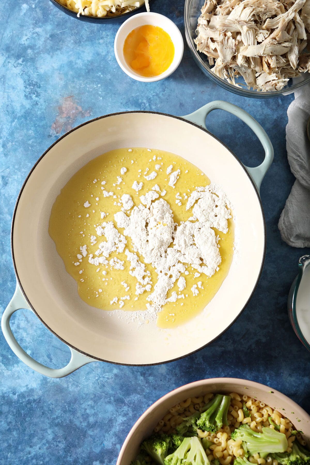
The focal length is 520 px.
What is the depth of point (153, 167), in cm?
63.7
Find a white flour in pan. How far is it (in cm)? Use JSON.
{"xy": [162, 242], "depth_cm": 62.2}
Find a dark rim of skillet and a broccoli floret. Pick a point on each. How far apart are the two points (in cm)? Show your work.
Dark rim of skillet: pixel (16, 209), depth: about 59.3 cm
Broccoli floret: pixel (261, 440), depth: about 59.2 cm
Offset in the image plane: about 38.6 cm
Depth offset = 59.3 - 59.2 = 0.1 cm
Total distance = sqrt(offset in the image plane^2 + depth offset^2) = sqrt(38.6^2 + 0.1^2) = 38.6 cm
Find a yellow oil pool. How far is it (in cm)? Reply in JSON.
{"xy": [85, 222], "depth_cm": 63.2}
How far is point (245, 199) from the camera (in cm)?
62.2
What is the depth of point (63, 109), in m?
0.64
